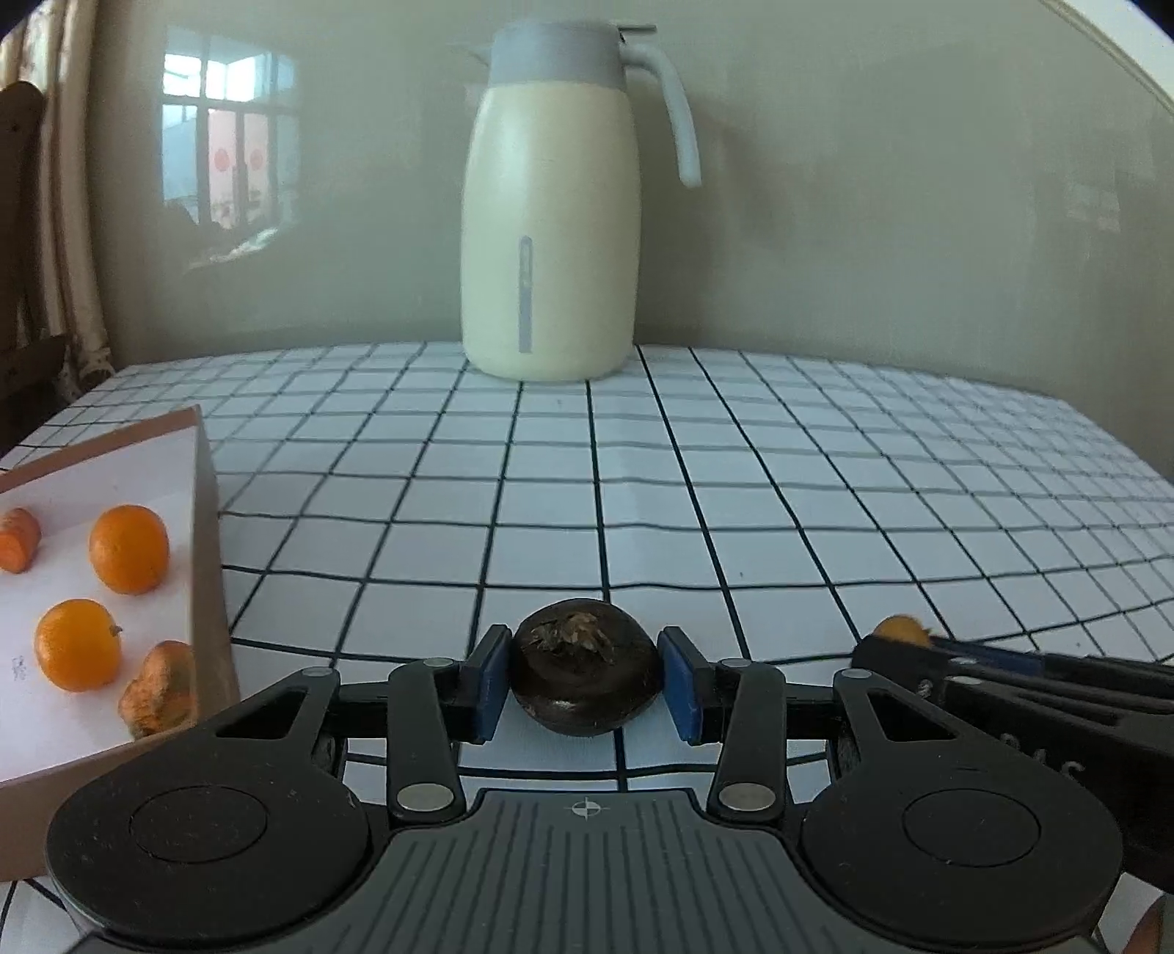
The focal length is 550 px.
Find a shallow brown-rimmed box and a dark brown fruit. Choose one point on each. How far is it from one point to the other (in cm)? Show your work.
Shallow brown-rimmed box: at (116, 475), depth ≈ 21.0 cm
Dark brown fruit: at (585, 667), depth ≈ 12.6 cm
Offset in the image plane ≈ 25.6 cm
Depth offset = 21.0 - 12.6 = 8.4 cm
Distance = sqrt(offset in the image plane^2 + depth offset^2) = sqrt(25.6^2 + 8.4^2) = 26.9 cm
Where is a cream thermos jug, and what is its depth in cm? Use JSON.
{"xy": [552, 177], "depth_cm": 30.8}
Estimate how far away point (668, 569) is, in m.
0.22
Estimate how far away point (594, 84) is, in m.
0.28
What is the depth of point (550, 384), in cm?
38.5
